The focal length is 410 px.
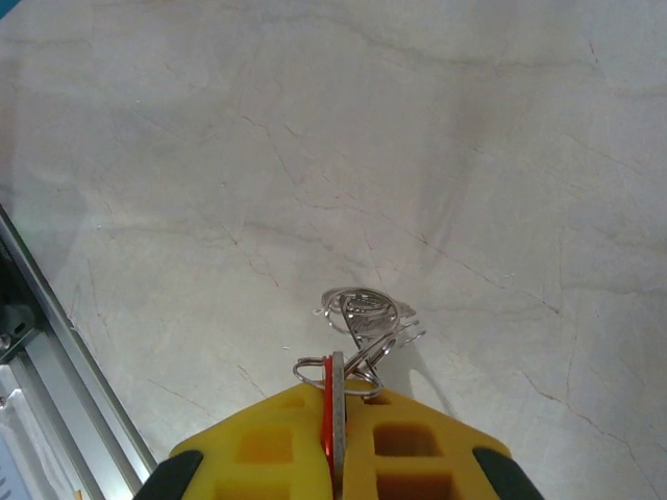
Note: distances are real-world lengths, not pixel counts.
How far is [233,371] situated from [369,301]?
113mm

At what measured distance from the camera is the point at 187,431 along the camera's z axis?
300 mm

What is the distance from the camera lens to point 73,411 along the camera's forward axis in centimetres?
32.5

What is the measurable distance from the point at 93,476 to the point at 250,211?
0.234 metres

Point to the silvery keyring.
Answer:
(363, 314)

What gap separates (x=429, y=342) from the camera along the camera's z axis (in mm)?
278

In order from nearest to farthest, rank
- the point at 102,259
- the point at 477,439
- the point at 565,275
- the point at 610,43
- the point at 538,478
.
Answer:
the point at 477,439
the point at 538,478
the point at 565,275
the point at 610,43
the point at 102,259

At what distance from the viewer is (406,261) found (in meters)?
0.295

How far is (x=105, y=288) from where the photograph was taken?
0.347 m

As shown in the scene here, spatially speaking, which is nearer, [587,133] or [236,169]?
[587,133]

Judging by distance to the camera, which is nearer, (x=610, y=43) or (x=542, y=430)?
(x=542, y=430)

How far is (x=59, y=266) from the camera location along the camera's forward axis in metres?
0.363

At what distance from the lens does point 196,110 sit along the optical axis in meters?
0.373

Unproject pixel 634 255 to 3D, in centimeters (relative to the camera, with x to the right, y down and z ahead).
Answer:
(19.8, 0.3, 26.3)

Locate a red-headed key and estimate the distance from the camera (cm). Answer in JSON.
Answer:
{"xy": [326, 401], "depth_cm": 7.6}

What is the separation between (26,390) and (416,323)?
1.065ft

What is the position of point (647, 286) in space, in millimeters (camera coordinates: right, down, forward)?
(202, 23, 257)

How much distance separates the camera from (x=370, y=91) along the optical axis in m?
0.337

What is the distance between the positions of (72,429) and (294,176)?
0.878 ft
